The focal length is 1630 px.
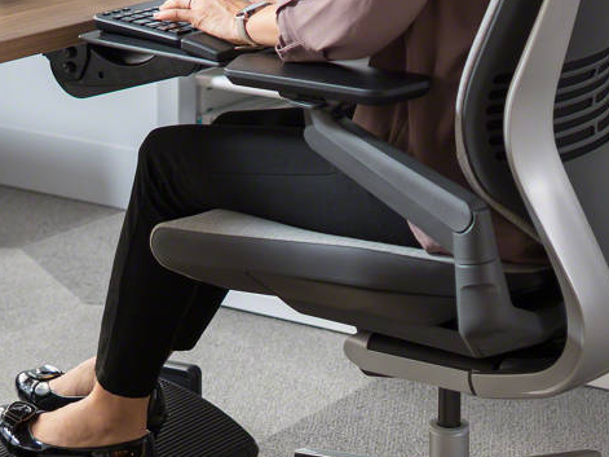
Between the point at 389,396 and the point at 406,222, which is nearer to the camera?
the point at 406,222

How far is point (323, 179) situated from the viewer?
5.91 feet

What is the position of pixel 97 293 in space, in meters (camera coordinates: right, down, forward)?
(-0.40, 0.12, 3.14)

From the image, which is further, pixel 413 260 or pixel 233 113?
pixel 233 113

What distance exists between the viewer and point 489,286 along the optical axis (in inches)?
63.6

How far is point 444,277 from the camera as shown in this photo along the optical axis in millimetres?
1671

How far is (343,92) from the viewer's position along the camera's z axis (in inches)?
63.7

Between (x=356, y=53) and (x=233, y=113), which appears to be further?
(x=233, y=113)

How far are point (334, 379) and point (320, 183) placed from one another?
40.0 inches

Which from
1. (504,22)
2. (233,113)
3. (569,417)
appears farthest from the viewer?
(569,417)

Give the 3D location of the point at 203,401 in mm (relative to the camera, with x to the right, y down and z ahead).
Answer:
(-153, 264, 2477)

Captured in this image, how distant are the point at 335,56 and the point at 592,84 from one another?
0.93 feet

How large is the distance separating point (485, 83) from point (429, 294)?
0.23m

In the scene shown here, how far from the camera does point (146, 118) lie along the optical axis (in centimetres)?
358

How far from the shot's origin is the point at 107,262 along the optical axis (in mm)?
3316

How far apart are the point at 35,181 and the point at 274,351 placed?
1102 mm

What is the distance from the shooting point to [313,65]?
66.9 inches

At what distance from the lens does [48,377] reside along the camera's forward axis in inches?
89.6

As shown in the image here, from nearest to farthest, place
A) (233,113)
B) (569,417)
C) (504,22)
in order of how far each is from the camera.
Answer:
(504,22)
(233,113)
(569,417)

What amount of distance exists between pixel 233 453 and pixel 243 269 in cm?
67

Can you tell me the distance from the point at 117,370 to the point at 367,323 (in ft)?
1.42

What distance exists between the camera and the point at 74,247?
11.1 feet

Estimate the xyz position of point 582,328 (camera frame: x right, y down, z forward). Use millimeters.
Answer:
(279, 100, 1656)
